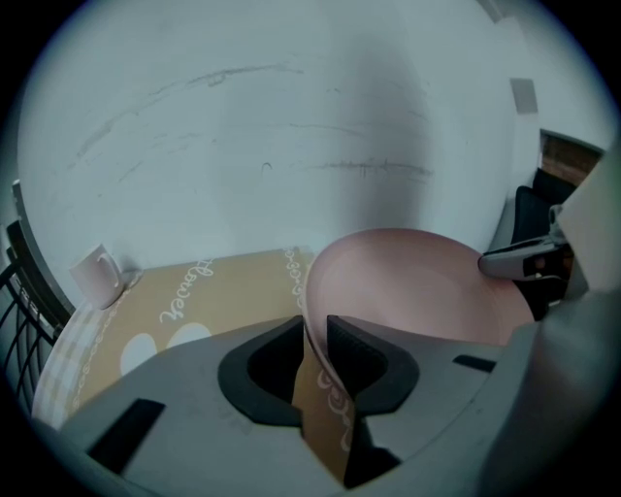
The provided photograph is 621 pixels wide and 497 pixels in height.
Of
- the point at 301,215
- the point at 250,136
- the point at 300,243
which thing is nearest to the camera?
the point at 250,136

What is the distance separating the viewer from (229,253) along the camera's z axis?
9.27 inches

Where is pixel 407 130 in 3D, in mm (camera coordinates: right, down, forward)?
(176, -220, 205)

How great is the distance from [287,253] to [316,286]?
118 mm

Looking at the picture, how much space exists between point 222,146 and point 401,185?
0.319 m

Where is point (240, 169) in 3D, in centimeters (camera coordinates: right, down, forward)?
(-10.6, -11.1, 18.2)

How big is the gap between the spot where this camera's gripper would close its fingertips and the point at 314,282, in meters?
0.034

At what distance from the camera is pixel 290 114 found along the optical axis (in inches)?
6.39

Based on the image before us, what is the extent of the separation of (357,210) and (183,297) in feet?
1.013

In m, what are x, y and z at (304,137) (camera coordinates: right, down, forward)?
(-0.014, -0.159, 0.183)

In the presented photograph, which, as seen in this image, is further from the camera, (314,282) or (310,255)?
(310,255)

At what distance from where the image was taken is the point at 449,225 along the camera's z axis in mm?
362

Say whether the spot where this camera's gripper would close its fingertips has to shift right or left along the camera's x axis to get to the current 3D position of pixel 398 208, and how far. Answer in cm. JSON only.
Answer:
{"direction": "right", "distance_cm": 17.1}

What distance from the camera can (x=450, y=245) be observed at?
0.545 feet

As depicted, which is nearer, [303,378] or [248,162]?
[303,378]

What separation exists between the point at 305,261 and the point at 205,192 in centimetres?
18.6

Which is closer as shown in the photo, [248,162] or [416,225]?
[248,162]

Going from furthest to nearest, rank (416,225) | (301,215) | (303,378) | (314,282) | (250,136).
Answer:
(416,225) → (301,215) → (250,136) → (314,282) → (303,378)

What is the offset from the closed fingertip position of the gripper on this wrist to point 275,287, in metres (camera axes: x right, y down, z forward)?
(-0.057, -0.001, 0.067)

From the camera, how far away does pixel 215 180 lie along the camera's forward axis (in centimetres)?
17.9

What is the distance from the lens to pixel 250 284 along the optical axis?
18.1 cm

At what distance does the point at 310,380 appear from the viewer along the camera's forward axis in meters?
0.090

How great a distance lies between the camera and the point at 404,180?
254 millimetres

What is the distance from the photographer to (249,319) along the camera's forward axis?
13.7 cm

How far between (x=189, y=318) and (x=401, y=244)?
0.285m

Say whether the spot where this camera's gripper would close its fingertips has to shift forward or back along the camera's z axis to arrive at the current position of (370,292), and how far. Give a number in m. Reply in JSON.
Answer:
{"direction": "forward", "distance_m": 0.041}

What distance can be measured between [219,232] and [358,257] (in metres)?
0.215
